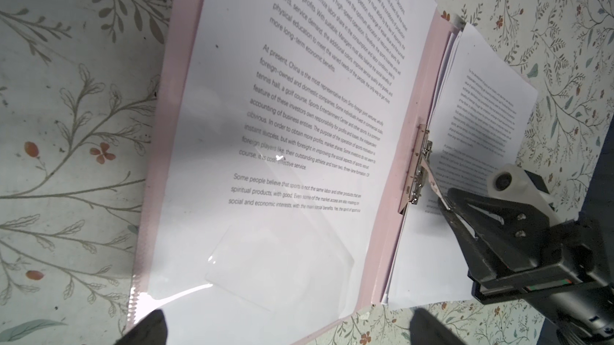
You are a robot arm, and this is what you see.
1. In a 1x2 grid whose cells are indexed by decreasing x, which cell contains the paper seen at (x=483, y=107), column 1 or column 0?
a. column 1 b. column 0
b. column 0
2. Swinging the camera left or right: which one points it more away from the paper seen at (x=483, y=107)?
a. left b. right
a. left
3. Would the pale pink folder seen at (x=432, y=55) survive a crop that discards everything to the right of the gripper?
a. yes b. no
b. no
